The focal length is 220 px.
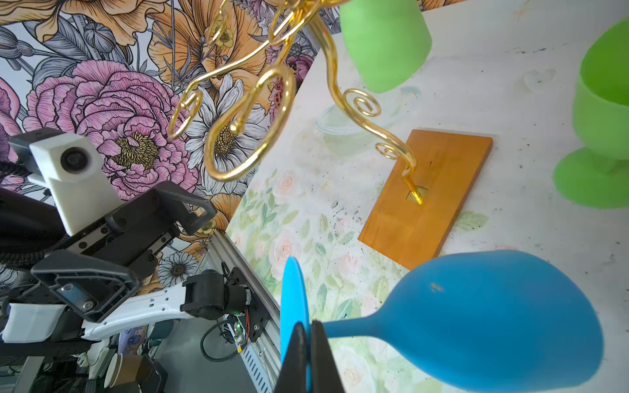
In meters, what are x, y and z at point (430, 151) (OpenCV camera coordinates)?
(0.201, -0.087, 0.363)

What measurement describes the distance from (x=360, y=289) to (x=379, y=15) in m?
0.353

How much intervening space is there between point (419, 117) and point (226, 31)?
564 mm

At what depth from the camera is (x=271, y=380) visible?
0.438 metres

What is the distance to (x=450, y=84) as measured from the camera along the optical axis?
0.400 m

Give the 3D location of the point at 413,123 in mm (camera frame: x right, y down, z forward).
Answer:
(202, -152, 423)

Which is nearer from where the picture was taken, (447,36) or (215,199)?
(447,36)

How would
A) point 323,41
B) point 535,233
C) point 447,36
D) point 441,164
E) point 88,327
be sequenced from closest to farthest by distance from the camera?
point 323,41 < point 535,233 < point 441,164 < point 88,327 < point 447,36

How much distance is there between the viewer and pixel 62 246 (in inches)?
7.40

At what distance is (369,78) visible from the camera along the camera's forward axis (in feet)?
0.864

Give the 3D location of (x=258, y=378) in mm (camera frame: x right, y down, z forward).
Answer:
(-104, 333, 460)

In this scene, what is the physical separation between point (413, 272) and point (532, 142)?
0.311 meters

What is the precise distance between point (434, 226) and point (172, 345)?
841 millimetres

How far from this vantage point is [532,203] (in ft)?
0.917

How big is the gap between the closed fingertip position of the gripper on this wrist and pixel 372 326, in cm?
4.8

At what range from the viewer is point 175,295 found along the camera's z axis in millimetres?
443

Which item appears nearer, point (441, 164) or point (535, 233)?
point (535, 233)

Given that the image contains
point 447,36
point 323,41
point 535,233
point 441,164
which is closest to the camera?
point 323,41

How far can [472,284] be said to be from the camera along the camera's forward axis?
12.5cm

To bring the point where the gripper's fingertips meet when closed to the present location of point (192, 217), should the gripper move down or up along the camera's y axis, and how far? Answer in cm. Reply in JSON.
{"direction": "up", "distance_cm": 4.0}

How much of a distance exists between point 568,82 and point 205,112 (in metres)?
0.745

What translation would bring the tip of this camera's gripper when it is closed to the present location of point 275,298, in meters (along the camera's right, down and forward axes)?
(-0.073, 0.142, 0.407)

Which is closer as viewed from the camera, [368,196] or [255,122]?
[368,196]

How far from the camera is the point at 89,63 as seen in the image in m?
0.480

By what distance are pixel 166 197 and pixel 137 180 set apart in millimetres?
473

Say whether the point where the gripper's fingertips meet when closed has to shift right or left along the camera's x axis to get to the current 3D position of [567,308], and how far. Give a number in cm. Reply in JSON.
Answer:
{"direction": "right", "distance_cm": 14.2}

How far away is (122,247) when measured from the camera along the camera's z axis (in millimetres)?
223
